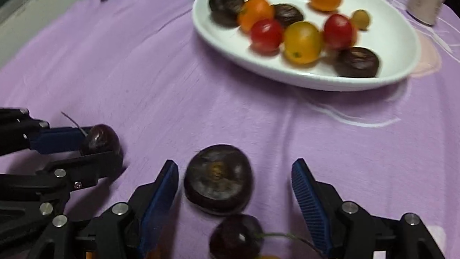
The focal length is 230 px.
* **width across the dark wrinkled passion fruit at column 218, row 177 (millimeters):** 39
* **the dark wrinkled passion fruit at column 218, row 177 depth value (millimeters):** 118
